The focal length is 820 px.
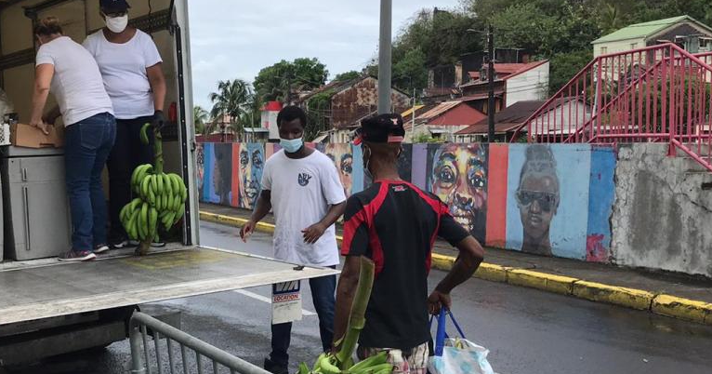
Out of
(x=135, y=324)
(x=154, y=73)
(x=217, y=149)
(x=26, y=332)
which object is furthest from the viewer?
(x=217, y=149)

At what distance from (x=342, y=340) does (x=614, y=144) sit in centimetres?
837

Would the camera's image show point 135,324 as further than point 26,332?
No

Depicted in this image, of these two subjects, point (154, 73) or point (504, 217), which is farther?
point (504, 217)

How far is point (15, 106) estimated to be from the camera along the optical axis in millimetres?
8769

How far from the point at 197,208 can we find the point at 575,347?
3.57 metres

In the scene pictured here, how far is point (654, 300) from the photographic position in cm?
894

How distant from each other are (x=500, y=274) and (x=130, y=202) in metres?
6.38

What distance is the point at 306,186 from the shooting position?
18.1 feet

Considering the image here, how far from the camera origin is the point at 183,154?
580cm

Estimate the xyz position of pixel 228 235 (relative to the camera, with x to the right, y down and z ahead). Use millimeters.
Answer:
(-2468, 942, 15655)

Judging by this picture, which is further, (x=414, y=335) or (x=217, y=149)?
(x=217, y=149)

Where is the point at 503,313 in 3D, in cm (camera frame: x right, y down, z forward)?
(155, 133, 874)

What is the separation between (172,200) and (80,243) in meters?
0.68

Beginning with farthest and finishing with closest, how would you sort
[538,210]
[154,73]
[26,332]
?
1. [538,210]
2. [154,73]
3. [26,332]

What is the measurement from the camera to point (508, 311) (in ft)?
29.0

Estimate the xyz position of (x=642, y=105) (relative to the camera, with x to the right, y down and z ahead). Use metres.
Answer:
(3.80, -1.08, 11.24)

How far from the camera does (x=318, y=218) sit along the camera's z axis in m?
5.57

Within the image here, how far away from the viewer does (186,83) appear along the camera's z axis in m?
5.75

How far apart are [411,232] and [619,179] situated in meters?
8.03

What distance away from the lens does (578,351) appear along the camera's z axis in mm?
7087

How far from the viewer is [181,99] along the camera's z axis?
578 cm

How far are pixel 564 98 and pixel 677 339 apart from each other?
18.7 feet
